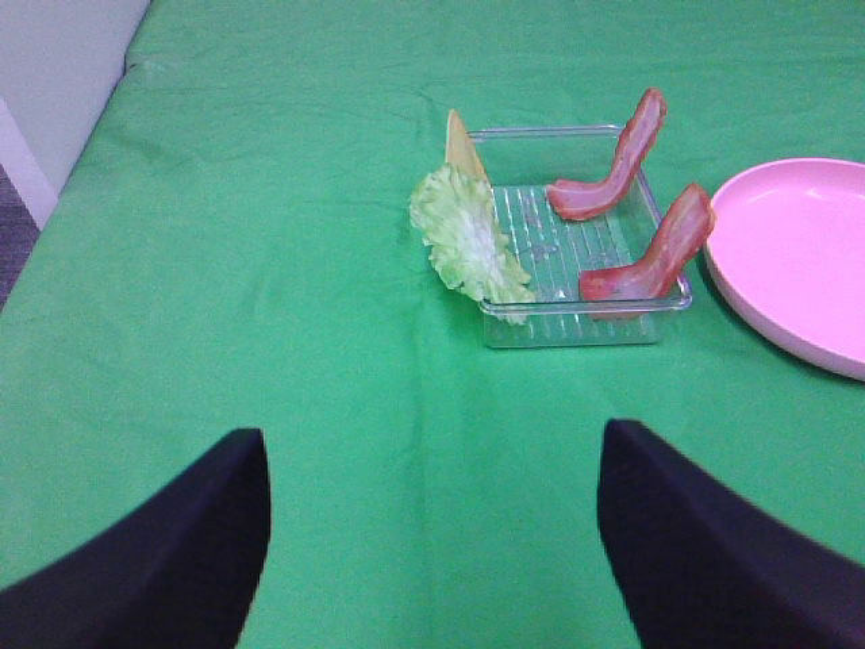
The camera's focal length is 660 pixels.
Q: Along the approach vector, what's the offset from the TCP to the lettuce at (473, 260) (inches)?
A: 12.0 in
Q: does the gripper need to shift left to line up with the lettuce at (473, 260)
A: No
